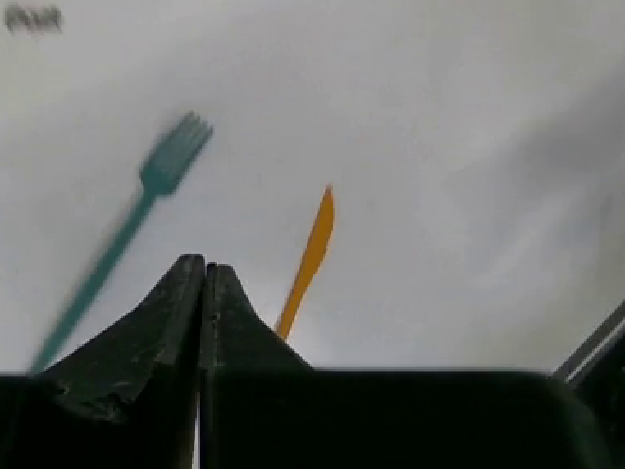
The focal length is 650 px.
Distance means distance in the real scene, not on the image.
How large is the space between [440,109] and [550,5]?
5.53 inches

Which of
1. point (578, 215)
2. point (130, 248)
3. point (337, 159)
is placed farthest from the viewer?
point (578, 215)

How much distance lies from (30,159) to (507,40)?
0.348 m

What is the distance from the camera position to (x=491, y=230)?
0.475 metres

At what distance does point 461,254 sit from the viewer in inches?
18.14

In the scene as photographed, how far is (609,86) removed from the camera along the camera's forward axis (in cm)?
54.2

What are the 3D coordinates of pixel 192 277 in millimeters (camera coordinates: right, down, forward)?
(-24, 9, 127)

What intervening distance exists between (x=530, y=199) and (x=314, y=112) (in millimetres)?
193

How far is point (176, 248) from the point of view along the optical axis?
0.350 m

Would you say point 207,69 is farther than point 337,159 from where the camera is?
No

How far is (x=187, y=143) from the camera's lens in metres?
0.351

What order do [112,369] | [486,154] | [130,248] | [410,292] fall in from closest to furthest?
[112,369]
[130,248]
[410,292]
[486,154]

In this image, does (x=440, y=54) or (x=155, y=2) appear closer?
(x=155, y=2)

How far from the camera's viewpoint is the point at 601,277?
538mm

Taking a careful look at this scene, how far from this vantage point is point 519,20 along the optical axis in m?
0.488

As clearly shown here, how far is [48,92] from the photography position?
311 mm

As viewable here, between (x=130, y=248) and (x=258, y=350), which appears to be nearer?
(x=258, y=350)

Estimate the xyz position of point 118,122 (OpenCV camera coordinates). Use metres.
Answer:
(-0.103, -0.060, 0.331)

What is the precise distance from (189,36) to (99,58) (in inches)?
2.12

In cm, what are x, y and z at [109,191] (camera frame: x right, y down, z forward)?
(-10.7, -2.3, 33.0)

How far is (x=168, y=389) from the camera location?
7.7 cm

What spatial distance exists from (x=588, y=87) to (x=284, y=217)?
0.291m
